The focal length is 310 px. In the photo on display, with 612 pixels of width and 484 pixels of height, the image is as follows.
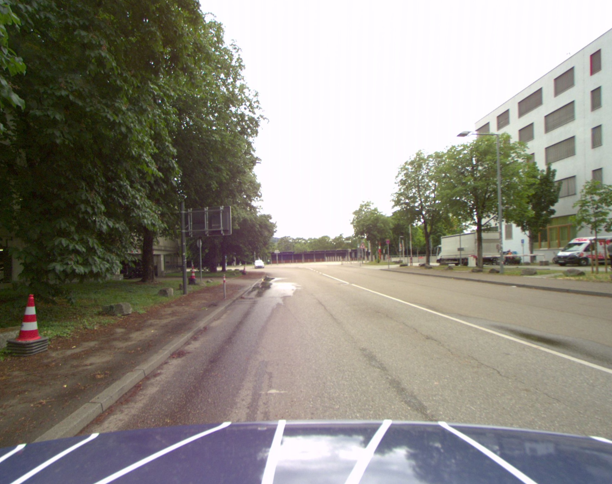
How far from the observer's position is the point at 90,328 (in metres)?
6.97

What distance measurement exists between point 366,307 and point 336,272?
21.9 meters

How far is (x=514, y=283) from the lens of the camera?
1524 cm

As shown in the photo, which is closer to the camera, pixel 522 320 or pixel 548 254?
pixel 522 320

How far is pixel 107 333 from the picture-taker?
6.77 metres

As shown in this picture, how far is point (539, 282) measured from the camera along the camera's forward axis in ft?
49.1

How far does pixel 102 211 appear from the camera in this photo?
7645 mm

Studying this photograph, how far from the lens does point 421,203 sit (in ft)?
95.9

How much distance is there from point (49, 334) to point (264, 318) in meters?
5.22

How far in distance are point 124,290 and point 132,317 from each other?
6603 mm

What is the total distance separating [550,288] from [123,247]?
1518cm

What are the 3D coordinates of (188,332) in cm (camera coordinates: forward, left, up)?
(684, 272, -208)

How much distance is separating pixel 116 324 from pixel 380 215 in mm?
42421

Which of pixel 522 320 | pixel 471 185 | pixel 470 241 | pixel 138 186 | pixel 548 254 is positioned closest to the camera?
pixel 522 320

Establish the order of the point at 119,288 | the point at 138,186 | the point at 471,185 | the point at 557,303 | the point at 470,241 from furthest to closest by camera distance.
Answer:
1. the point at 470,241
2. the point at 471,185
3. the point at 119,288
4. the point at 557,303
5. the point at 138,186

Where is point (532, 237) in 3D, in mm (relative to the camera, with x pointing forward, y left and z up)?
(34227, -23199, 301)

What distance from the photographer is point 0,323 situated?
19.5 ft

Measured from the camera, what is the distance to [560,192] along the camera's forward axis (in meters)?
32.0

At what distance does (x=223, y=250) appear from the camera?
42.0m

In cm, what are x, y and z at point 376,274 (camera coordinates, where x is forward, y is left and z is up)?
(2616, -572, -279)

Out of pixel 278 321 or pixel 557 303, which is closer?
pixel 278 321

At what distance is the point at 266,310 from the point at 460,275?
14.9 m

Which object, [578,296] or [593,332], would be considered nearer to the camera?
[593,332]
